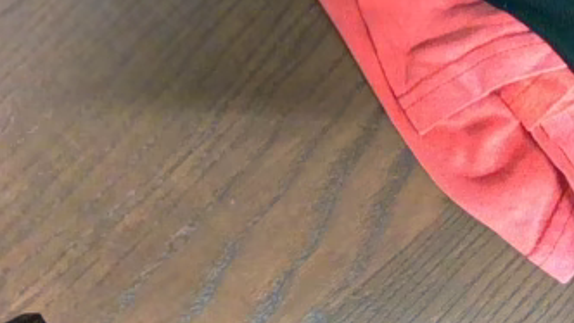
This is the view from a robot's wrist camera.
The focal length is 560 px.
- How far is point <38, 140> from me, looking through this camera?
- 25.4 cm
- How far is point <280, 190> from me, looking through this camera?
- 23.7 cm
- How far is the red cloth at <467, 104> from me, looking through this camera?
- 21.0 cm
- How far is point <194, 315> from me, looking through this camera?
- 23.5 cm
